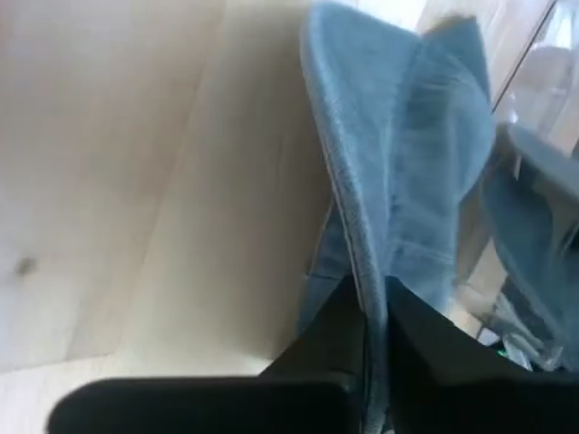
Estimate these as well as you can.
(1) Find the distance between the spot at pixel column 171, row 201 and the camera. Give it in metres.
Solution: 0.129 m.
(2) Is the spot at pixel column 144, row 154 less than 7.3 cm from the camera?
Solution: Nope.
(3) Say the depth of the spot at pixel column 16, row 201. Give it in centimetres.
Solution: 10.3 cm.
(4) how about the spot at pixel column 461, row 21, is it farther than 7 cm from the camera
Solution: Yep.
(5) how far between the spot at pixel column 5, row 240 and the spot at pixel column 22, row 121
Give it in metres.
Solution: 0.031 m.
